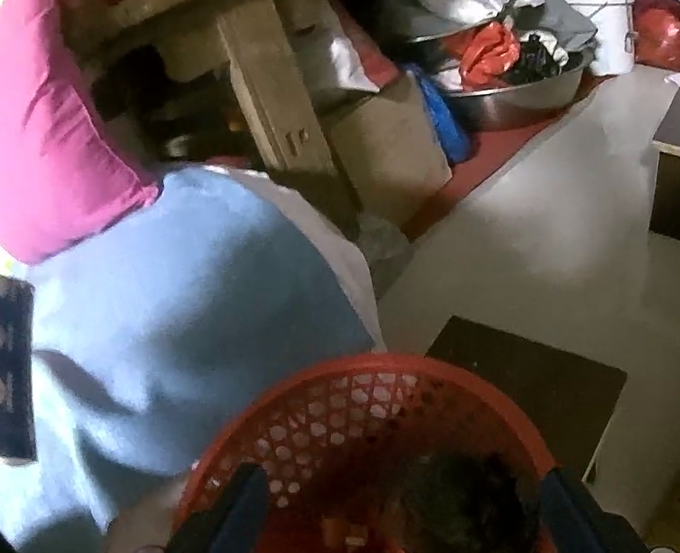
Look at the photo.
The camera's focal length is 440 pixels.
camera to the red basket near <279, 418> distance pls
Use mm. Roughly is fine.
~297 mm
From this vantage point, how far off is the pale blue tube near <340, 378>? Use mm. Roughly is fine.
not in view
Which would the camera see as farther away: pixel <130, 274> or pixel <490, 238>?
pixel <490, 238>
